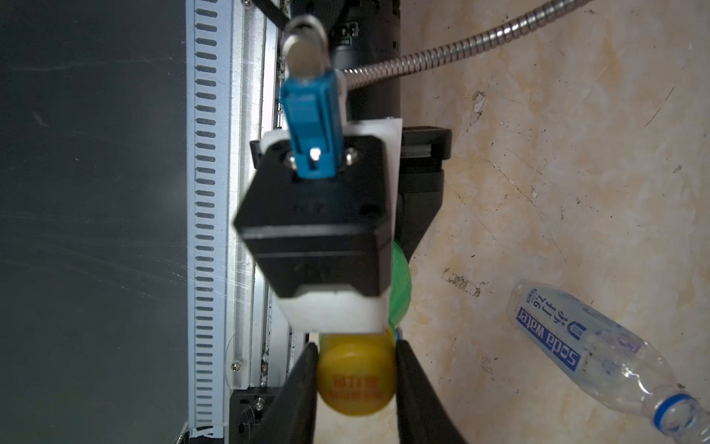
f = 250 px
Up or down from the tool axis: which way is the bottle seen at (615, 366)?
down

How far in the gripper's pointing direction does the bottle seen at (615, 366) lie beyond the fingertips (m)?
approx. 0.068 metres

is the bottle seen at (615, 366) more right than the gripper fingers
yes

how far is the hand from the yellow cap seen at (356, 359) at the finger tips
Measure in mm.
approx. 15 millimetres

